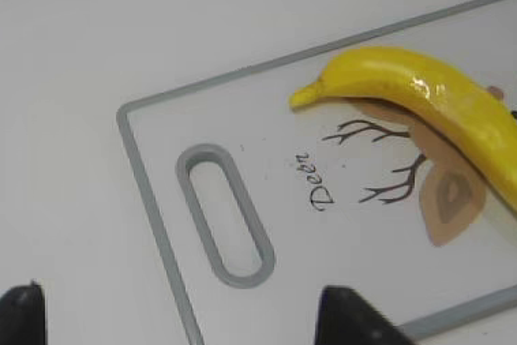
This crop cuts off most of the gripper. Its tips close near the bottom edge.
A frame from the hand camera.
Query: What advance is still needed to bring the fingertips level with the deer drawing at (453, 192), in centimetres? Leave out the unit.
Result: 29.2
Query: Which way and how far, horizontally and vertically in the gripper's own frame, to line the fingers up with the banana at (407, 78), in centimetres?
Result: right 15.5, then down 3.3
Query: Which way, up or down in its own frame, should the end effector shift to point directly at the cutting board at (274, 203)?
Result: down
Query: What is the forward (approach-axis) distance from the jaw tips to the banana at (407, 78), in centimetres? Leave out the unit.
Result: 33.7
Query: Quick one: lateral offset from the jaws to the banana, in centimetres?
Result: right 15.5
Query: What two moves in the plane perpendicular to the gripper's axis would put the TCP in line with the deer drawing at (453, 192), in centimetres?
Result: right 17.7, then down 9.6
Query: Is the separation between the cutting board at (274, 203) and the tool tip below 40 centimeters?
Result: Yes.
